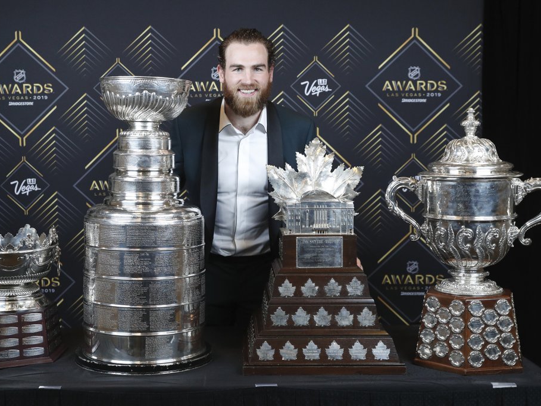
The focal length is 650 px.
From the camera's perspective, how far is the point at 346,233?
7.40 feet

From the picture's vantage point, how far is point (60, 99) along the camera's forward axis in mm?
4054

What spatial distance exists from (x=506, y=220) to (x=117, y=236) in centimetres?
133

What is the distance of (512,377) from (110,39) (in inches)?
118

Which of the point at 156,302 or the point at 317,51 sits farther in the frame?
the point at 317,51

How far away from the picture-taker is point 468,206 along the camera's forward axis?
2.25m

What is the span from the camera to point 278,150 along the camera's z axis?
10.1 ft

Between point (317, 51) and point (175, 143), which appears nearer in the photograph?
point (175, 143)

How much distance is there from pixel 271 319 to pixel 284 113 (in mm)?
1298

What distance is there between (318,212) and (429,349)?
0.62 m

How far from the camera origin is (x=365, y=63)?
4100mm

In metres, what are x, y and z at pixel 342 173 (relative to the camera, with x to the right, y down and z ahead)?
(0.25, -0.10, 2.30)

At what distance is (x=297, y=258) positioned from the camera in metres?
2.25

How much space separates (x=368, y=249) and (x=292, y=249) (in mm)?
2044

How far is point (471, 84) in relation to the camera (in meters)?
4.14

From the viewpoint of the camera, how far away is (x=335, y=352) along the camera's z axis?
87.2 inches

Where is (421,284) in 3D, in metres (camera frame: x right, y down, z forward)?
(0.98, 0.53, 4.25)

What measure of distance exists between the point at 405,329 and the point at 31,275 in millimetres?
1499

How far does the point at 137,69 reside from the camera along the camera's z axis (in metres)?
4.03

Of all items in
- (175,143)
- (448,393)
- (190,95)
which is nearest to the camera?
(448,393)

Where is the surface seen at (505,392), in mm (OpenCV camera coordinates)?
(750, 604, 2103)

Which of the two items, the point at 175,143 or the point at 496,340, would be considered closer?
the point at 496,340

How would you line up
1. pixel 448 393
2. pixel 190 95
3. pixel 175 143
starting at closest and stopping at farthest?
pixel 448 393, pixel 175 143, pixel 190 95
